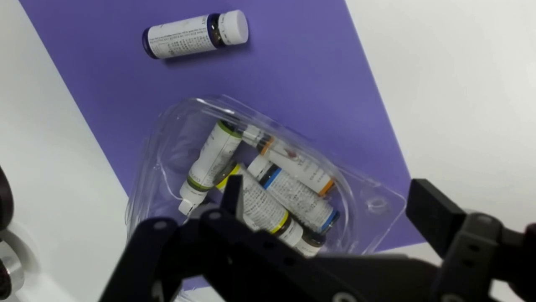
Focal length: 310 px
(1) What's the actual width across the bottle at x=298, y=198?
Solution: 22 mm
(2) The vial at x=202, y=34: how long?
Solution: 82 mm
(3) Give an estimate of the overall length of the bottle at x=298, y=198.
Solution: 79 mm
